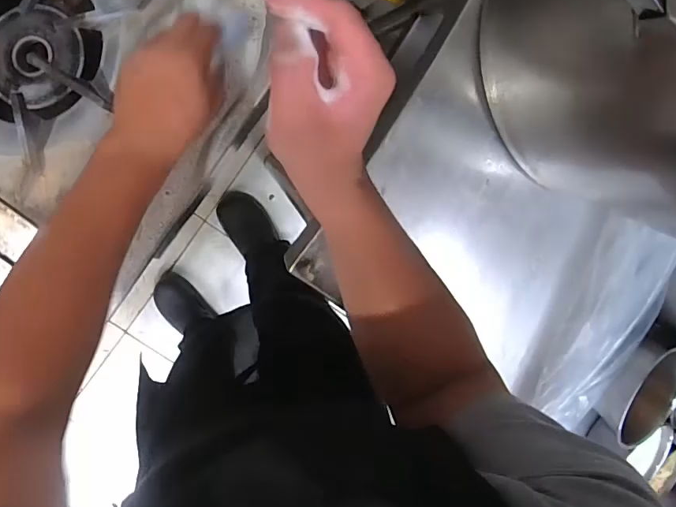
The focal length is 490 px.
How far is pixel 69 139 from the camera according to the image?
1.413 feet

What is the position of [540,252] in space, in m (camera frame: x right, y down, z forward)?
(0.212, 0.003, 0.469)

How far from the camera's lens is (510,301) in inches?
18.76

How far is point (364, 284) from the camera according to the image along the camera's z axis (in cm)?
34.7

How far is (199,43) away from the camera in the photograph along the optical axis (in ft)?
1.140

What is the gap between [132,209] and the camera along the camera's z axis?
33.8 centimetres

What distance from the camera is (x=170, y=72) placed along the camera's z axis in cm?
33.8

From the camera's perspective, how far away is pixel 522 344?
0.489 m

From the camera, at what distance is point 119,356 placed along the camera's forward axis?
1.228 metres

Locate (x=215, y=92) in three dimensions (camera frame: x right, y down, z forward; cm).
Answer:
(-9.9, -13.5, 38.2)

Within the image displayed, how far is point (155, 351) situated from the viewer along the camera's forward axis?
125.1 centimetres
